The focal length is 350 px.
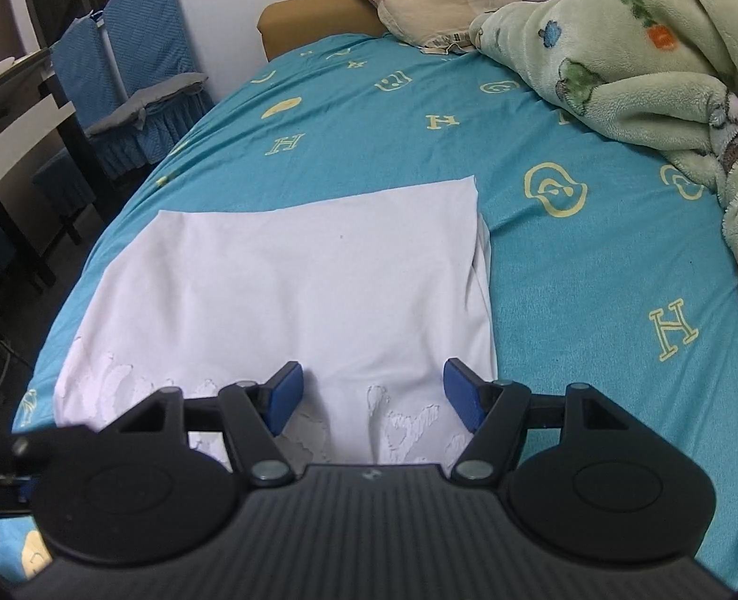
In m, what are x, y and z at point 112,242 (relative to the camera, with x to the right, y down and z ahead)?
(-0.333, -0.071, 0.362)

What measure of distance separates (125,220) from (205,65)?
1117 mm

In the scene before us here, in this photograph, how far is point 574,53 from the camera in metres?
0.304

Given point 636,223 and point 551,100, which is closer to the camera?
point 636,223

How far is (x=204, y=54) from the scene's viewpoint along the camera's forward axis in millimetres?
1021

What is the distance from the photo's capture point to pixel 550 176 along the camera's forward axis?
30.8 centimetres

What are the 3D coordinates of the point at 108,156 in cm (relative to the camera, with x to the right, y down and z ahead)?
(-90.2, -48.1, 88.3)

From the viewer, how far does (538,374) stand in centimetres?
19.3

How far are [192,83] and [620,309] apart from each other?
1319 mm

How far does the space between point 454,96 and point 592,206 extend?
301mm

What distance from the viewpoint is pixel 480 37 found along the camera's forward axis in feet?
1.827

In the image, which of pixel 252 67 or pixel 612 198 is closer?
pixel 612 198

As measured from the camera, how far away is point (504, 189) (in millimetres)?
302

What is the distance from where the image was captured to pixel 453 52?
0.679 meters

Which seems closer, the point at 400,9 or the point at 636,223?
the point at 636,223

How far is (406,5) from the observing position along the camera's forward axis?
64.8 cm

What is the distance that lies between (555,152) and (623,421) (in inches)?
14.44
